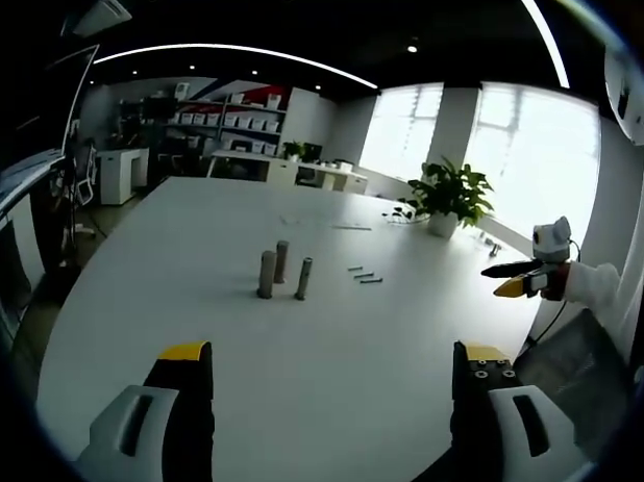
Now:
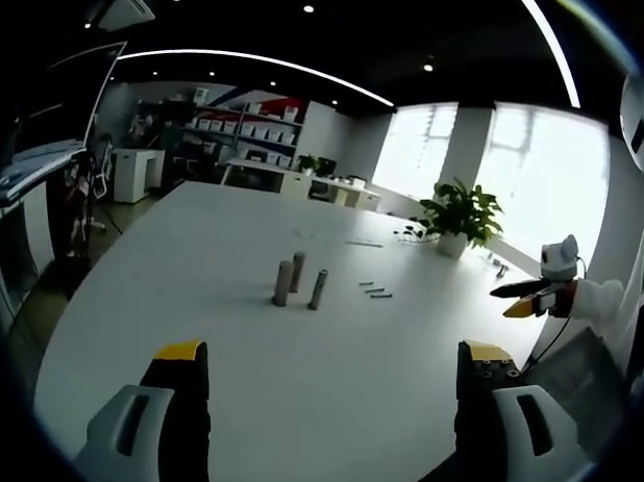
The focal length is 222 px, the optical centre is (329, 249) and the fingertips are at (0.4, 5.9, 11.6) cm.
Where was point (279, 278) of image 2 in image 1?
[262, 269]
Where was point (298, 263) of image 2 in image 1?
[282, 253]
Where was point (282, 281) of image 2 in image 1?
[266, 272]
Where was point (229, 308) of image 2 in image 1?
[216, 304]
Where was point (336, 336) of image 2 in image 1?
[325, 327]
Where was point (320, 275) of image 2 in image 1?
[304, 263]
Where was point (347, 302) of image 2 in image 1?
[336, 289]
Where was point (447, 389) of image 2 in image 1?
[442, 375]
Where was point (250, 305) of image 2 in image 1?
[238, 298]
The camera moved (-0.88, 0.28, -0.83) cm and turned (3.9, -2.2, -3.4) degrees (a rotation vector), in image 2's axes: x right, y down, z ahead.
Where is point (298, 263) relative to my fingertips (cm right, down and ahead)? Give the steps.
In image 1: (282, 253)
Lens distortion: small
With the camera's turn undone = (282, 253) rotated by (-3.9, 2.2, 3.4) degrees = (290, 266)
Disparity in x = 290 - 298 = -8 px, too small to triangulate
Depth by eye ~ 33.3 cm
Right of the camera = (x - centre x) * depth / focal length = (298 - 329) * 33.3 / 222 = -4.6 cm
Down from the camera = (y - centre y) * depth / focal length = (263 - 249) * 33.3 / 222 = 2.1 cm
Offset = (right, down, depth) - fingertips = (-4.6, 2.1, 33.3) - (0.4, 5.9, 11.6) = (-5.0, -3.8, 21.7) cm
Would closing now pinch that exact spot? no
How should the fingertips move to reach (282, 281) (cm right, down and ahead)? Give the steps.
In image 1: (266, 272)
Lens distortion: small
With the camera's turn undone = (266, 272) rotated by (-3.9, 2.2, 3.4) degrees = (273, 284)
Disparity in x = 273 - 282 = -9 px, too small to triangulate
Depth by eye ~ 29.6 cm
Right of the camera ~ -6.4 cm
Down from the camera ~ 4.4 cm
Offset = (right, down, depth) - fingertips = (-6.4, 4.4, 29.6) - (0.4, 5.9, 11.6) = (-6.8, -1.5, 18.0) cm
Would closing now pinch that exact spot? no
